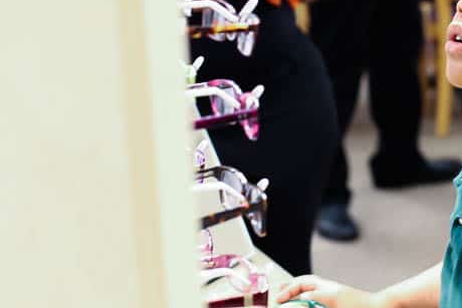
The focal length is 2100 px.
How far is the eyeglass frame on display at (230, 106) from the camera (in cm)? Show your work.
Edge pixels: (187, 91), (264, 91)
Actual size ≈ 10.1 cm
Size in pixels = 264 − 187 = 77 px
Distance from the camera = focal length × actual size ÷ size in pixels = 2100 × 10.1 ÷ 77 = 275.5 cm
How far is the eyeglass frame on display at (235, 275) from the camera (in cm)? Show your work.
Edge pixels: (201, 277), (268, 278)
Actual size ≈ 8.4 cm
Size in pixels = √((268 − 201)² + (278 − 277)²) = 67 px
Distance from the camera = focal length × actual size ÷ size in pixels = 2100 × 8.4 ÷ 67 = 263.3 cm
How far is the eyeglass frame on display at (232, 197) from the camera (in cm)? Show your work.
Edge pixels: (195, 184), (269, 184)
Actual size ≈ 8.6 cm
Size in pixels = 269 − 195 = 74 px
Distance from the camera = focal length × actual size ÷ size in pixels = 2100 × 8.6 ÷ 74 = 244.1 cm
